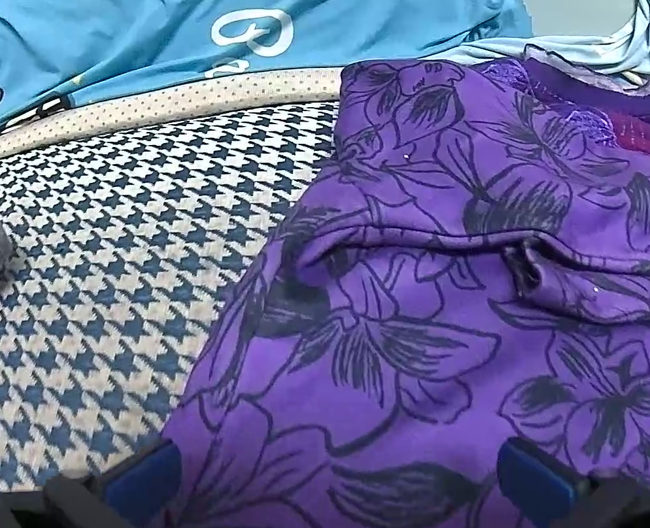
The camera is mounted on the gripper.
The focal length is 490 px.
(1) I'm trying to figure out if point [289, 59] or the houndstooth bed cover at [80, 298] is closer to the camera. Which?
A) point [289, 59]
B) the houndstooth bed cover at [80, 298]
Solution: B) the houndstooth bed cover at [80, 298]
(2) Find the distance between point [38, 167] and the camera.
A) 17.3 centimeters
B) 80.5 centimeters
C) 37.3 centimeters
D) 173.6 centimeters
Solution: C) 37.3 centimeters
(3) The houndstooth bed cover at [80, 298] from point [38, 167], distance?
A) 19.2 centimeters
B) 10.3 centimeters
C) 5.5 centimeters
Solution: A) 19.2 centimeters
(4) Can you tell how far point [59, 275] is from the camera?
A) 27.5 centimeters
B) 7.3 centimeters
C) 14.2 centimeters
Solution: A) 27.5 centimeters
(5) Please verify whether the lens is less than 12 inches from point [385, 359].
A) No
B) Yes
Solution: B) Yes
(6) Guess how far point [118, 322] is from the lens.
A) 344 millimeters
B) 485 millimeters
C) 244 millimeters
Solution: C) 244 millimeters
